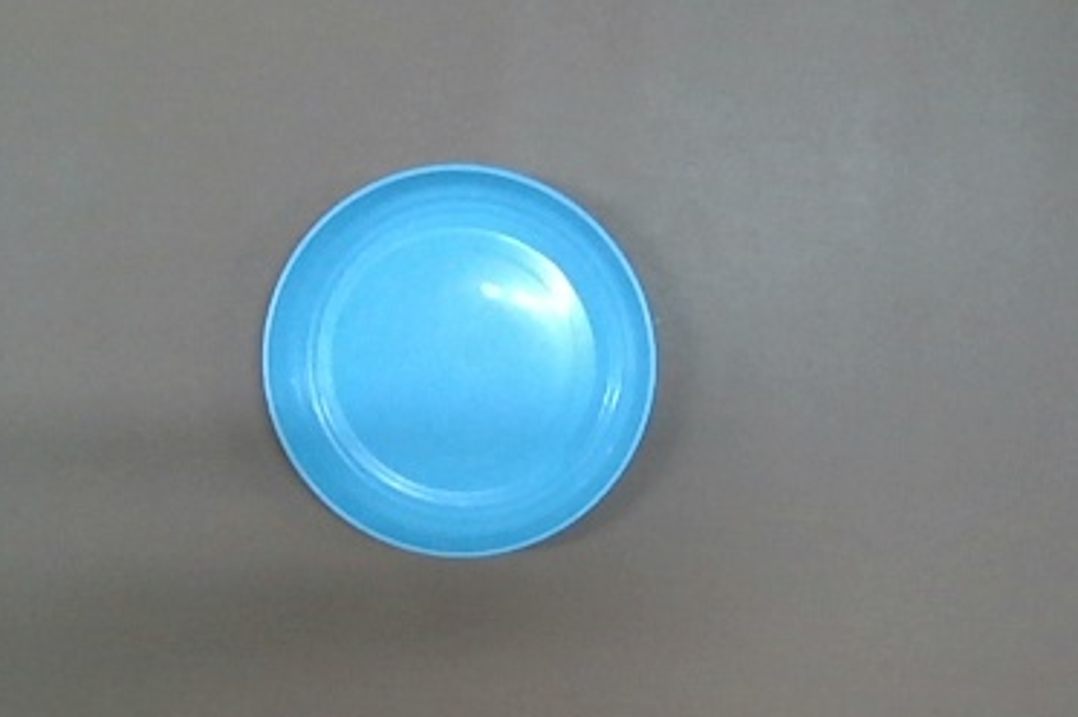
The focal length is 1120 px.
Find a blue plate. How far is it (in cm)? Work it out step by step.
Position in the image: (460, 348)
Edges: (264, 361), (654, 361)
Apparent size = 654 − 264 = 390 px
True size ≈ 19.7 cm
Distance from the camera = focal length × true size ÷ apparent size = 1120 × 19.7 ÷ 390 = 56.6 cm
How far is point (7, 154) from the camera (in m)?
0.57
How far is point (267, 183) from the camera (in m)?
0.57
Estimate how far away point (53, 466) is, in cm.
59.0
